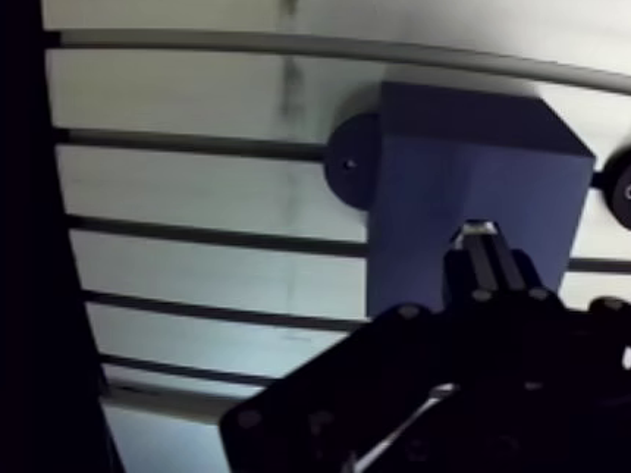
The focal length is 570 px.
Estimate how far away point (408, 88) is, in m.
0.23
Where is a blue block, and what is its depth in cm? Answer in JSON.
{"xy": [484, 159], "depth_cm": 18.5}
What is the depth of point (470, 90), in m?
0.24
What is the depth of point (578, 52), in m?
0.24
